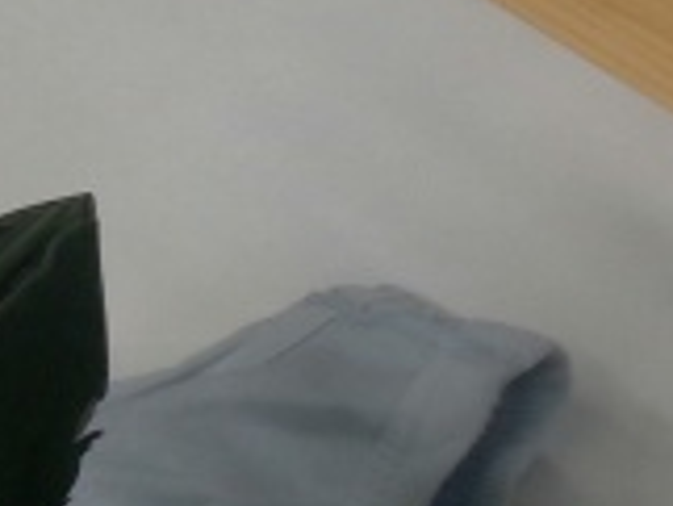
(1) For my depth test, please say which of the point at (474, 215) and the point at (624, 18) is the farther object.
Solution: point at (624, 18)
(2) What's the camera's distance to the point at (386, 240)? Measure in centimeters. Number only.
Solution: 23.4
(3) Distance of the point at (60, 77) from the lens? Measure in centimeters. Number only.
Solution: 27.5
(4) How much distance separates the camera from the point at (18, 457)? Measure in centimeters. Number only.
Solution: 7.7
